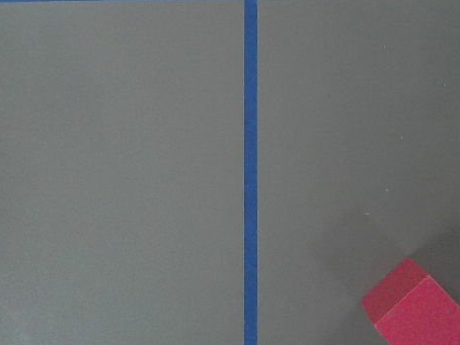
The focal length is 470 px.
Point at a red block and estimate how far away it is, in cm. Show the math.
Pixel: (414, 315)
Edge pixels: (392, 344), (446, 294)
Size in the image = √((446 − 392)² + (344 − 294)²) = 74 px
Real size ≈ 4.7 cm
Distance = focal length × real size / size in the image = 470 × 4.7 / 74 = 29.9 cm
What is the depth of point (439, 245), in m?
0.352
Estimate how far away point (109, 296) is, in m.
0.365
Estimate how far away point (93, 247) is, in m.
0.367
